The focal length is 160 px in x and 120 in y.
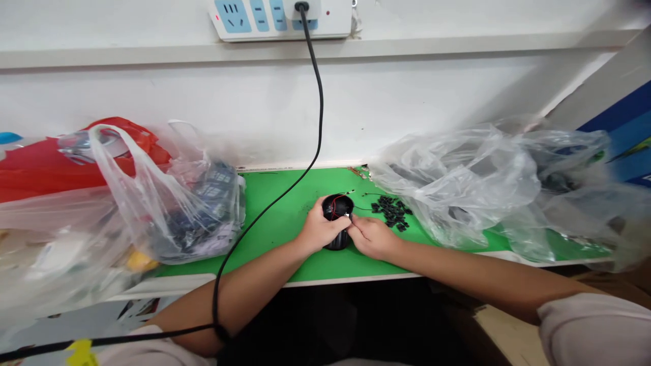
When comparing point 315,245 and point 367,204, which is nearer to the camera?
point 315,245

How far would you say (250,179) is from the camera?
18.66 inches

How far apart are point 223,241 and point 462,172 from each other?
461mm

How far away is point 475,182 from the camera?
27.3 centimetres

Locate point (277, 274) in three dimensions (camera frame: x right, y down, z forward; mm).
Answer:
(-76, 178, 236)

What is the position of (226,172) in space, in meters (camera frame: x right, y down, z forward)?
(-0.250, -0.035, 0.389)

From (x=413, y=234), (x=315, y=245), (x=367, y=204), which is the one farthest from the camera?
(x=367, y=204)

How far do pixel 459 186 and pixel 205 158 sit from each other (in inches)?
18.52

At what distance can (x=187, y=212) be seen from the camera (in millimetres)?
237

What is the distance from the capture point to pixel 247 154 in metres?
0.461

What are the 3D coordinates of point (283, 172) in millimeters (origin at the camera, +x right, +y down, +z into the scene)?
(-136, -42, 483)

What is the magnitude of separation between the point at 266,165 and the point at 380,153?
35.3 centimetres

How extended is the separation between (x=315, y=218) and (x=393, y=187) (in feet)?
0.555

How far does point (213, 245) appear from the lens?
28.2 centimetres

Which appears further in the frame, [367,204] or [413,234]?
[367,204]

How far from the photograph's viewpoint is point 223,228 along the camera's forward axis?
29.6 cm

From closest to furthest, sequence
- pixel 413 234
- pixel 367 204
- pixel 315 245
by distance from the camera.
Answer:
pixel 315 245 → pixel 413 234 → pixel 367 204

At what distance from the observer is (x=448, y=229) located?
0.315 metres

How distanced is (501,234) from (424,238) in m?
0.147

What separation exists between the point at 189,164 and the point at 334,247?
34.9 cm

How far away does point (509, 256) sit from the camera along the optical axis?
304mm

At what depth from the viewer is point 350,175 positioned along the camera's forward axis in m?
0.479
